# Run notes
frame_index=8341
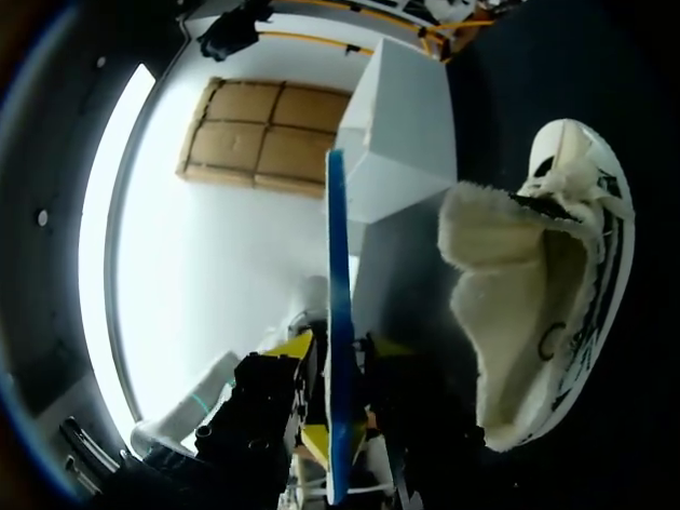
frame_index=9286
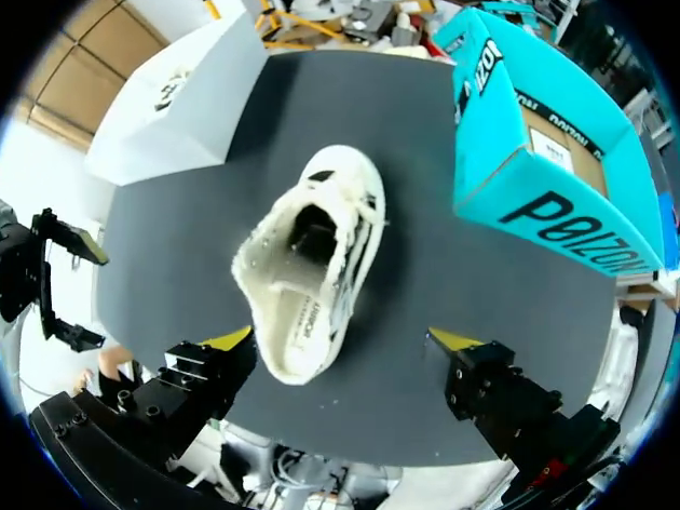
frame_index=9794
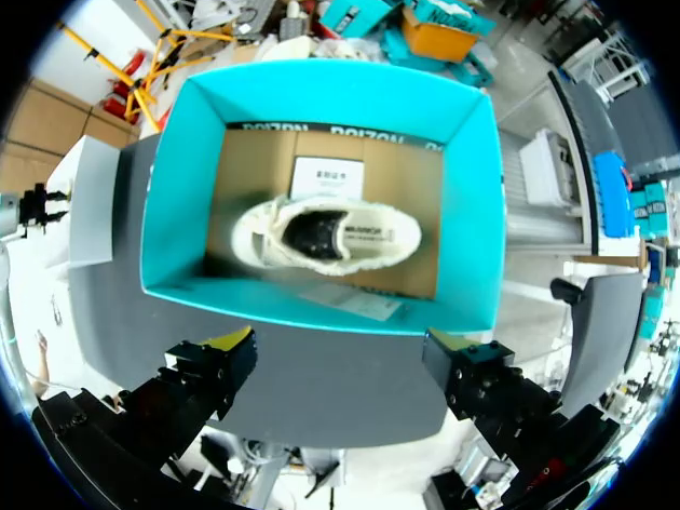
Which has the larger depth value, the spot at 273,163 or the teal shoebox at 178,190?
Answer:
the spot at 273,163
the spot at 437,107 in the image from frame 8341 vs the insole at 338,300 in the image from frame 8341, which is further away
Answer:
the spot at 437,107 in the image from frame 8341
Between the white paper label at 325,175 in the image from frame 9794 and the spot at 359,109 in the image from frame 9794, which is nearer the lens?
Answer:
the spot at 359,109 in the image from frame 9794
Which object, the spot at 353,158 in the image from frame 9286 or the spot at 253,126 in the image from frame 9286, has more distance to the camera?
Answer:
the spot at 253,126 in the image from frame 9286
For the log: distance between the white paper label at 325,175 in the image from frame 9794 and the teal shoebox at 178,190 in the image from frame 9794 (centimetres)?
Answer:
approximately 22.0 centimetres
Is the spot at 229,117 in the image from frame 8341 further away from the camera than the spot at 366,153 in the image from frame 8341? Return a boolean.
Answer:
true
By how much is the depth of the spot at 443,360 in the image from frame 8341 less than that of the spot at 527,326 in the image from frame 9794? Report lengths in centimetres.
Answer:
78.5 centimetres
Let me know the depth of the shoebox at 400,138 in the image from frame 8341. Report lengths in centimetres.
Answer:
approximately 26.9 centimetres
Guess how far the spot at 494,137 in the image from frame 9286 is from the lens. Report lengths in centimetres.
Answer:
approximately 13.8 centimetres
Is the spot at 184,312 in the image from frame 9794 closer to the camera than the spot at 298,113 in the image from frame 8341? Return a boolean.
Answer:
true
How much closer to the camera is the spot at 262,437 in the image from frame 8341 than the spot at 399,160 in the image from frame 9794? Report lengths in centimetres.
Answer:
28.5 centimetres
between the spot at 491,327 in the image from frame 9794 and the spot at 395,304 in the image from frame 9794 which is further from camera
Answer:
the spot at 395,304 in the image from frame 9794
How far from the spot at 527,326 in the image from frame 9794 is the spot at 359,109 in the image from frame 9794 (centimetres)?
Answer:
approximately 154.2 centimetres
